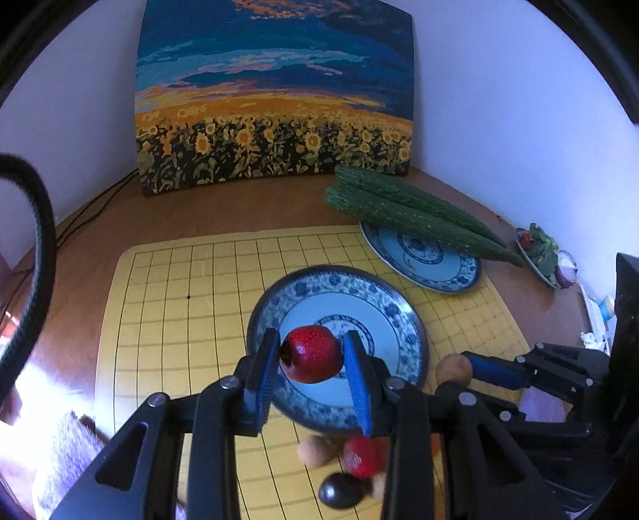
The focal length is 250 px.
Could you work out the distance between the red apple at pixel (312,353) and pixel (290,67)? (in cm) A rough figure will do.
Just about 39 cm.

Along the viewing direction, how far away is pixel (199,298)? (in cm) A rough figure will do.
Its depth is about 20 cm.

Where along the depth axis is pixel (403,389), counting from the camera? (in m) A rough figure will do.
About 0.07 m.

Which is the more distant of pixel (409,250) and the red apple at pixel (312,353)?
Looks like pixel (409,250).

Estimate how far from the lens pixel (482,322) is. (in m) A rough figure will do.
0.23 m.

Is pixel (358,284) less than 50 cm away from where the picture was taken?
Yes

